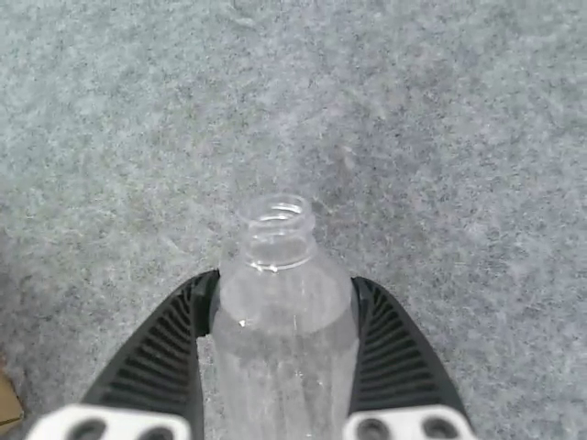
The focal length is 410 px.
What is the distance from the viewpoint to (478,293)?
0.190m

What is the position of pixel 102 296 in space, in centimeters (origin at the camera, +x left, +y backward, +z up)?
(10.3, -21.4, -3.9)

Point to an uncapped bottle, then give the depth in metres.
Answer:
(280, 312), 0.128 metres

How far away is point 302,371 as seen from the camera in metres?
0.131

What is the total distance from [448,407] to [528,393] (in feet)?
0.409

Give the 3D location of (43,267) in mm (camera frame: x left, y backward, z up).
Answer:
(138, -222, -25)

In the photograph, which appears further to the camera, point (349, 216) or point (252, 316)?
point (349, 216)

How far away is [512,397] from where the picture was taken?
17.8 centimetres

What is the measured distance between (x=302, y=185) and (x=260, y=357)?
10.4cm

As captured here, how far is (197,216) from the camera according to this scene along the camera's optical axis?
0.712 ft

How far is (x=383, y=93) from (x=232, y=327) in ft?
0.499

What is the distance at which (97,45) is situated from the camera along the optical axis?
9.99 inches

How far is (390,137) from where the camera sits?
21.3cm

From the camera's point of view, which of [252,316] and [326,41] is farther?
[326,41]

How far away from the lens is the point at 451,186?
20.3cm

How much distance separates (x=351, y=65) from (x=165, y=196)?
0.124 metres

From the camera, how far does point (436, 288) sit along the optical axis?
19.2 centimetres
